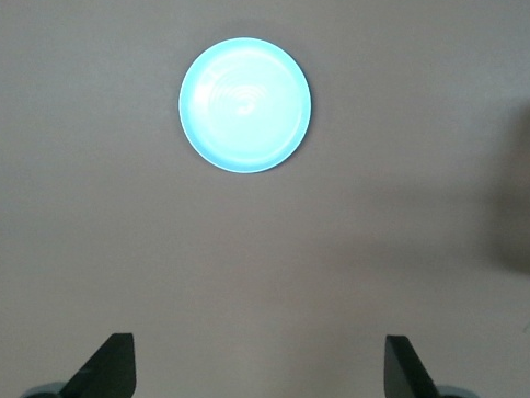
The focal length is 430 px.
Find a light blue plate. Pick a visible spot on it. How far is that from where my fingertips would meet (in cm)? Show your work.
Where the fingertips would meet: pixel (259, 359), depth ≈ 16.4 cm
Light blue plate: pixel (245, 104), depth ≈ 59.7 cm
Ahead = object depth − fingertip depth = 59.7 − 16.4 = 43.3 cm
Right of the fingertips ≈ -4.6 cm
Down from the fingertips ≈ -19.4 cm
Total distance = √(ahead² + right² + down²) = √(43.3² + (-4.6)² + (-19.4)²) = 47.7 cm
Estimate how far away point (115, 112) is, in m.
0.617
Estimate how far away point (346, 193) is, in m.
0.623
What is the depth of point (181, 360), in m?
0.679
